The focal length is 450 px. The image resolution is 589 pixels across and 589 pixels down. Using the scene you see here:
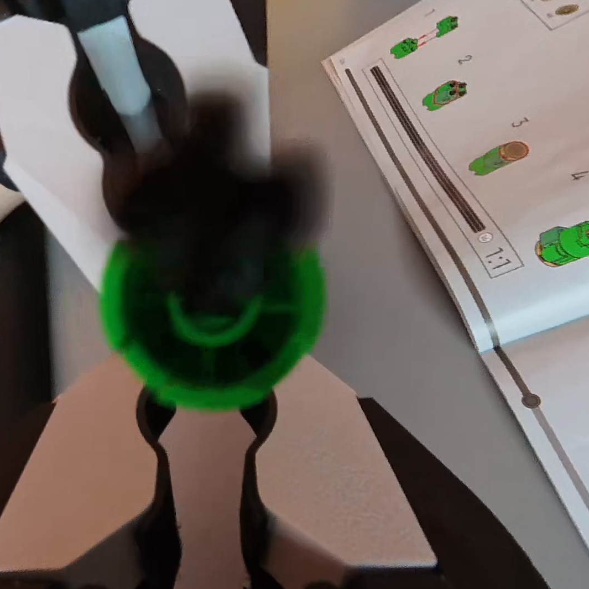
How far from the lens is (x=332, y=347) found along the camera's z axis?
0.629ft

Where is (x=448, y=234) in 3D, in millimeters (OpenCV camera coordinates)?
(56, -21, 190)

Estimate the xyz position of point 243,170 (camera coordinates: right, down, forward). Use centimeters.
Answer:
(-0.9, -1.9, 7.5)

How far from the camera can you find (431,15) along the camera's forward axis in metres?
0.27

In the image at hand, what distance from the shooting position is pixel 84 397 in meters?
0.09

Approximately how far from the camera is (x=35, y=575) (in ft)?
0.17

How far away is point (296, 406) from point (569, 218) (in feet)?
0.42

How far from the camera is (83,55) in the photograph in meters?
0.11

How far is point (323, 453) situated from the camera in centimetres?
8.1

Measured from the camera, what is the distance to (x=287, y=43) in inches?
11.93

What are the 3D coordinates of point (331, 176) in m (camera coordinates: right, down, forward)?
(0.015, -0.056, 0.238)

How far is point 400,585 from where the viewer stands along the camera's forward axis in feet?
0.20

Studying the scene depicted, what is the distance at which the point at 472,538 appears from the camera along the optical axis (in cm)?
6.9
